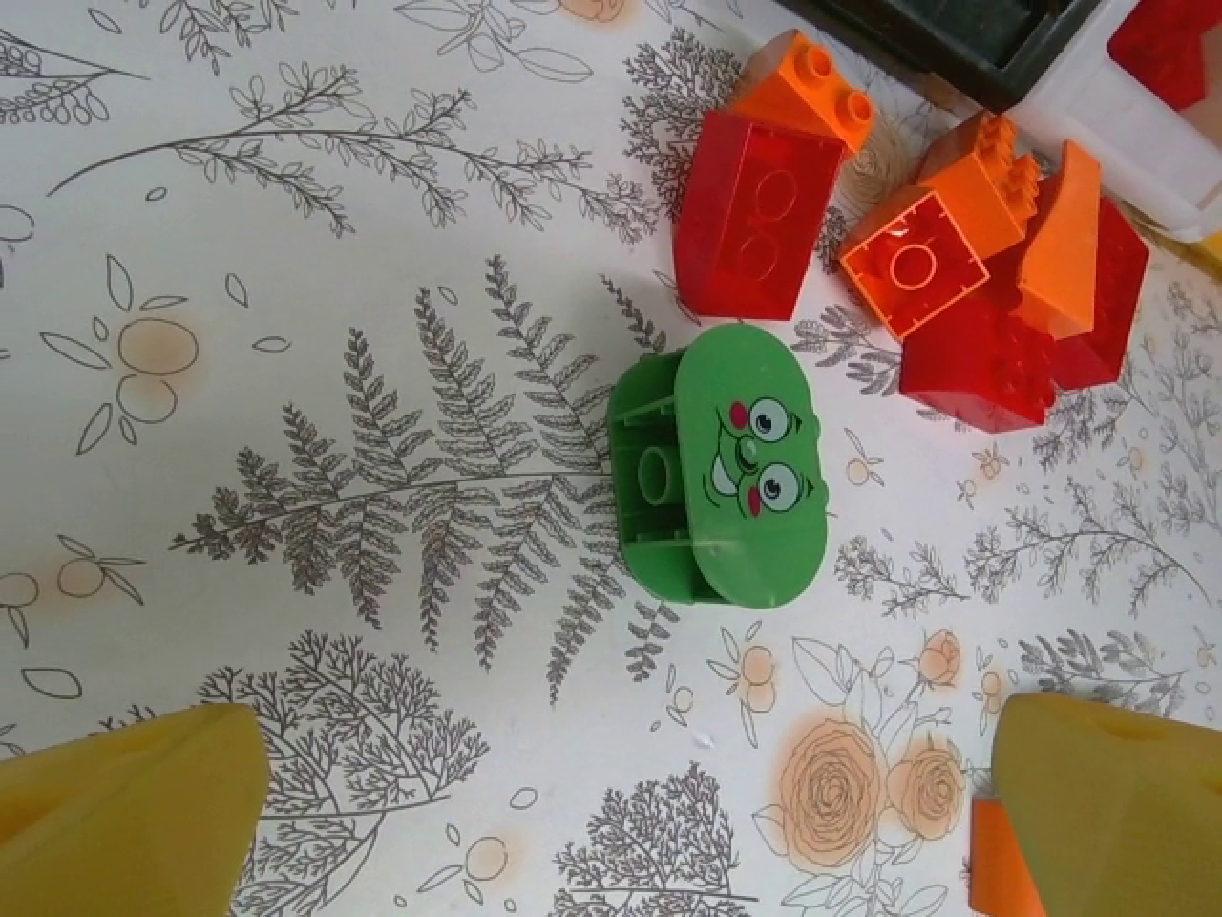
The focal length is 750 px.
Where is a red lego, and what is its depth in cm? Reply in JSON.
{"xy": [760, 180], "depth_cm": 18.2}
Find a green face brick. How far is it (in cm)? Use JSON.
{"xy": [711, 421], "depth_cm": 15.9}
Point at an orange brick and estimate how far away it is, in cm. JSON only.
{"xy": [791, 86], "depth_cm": 18.8}
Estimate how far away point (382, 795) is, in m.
0.148
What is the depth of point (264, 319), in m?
0.148
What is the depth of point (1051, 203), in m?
0.239
